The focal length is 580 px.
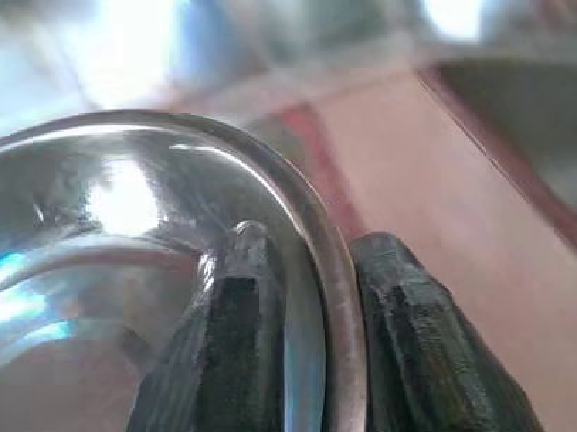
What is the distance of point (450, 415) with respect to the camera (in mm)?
61

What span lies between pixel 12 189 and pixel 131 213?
0.038m

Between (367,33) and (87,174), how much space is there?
250 mm

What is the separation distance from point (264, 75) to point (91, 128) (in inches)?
10.15

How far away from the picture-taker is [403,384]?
66 millimetres

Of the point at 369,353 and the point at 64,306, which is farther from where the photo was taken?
the point at 64,306

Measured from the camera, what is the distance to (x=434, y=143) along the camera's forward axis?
27.7 centimetres

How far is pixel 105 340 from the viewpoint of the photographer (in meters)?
0.155

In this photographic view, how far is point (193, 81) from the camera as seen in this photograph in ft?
1.381

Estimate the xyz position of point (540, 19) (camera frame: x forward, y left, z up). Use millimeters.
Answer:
(391, -169, 133)

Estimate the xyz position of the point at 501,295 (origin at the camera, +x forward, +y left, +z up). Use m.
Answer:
(0.183, -0.067, -0.025)

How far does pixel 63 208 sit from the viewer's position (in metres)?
0.171

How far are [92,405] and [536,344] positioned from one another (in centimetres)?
12.1

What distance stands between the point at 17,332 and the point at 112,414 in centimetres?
4.9

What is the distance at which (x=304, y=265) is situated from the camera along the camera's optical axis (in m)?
0.097

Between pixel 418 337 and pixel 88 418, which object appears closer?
pixel 418 337

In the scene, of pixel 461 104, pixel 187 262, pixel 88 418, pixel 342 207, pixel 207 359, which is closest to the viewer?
pixel 207 359

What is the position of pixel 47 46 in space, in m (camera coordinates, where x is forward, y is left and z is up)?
(0.457, 0.197, 0.139)

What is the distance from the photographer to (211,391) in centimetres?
6.2

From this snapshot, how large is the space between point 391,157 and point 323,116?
0.079 metres

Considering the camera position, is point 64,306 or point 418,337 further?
point 64,306

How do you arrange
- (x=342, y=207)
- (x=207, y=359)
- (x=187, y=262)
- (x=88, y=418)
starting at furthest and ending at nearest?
1. (x=342, y=207)
2. (x=187, y=262)
3. (x=88, y=418)
4. (x=207, y=359)

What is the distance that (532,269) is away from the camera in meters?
0.188
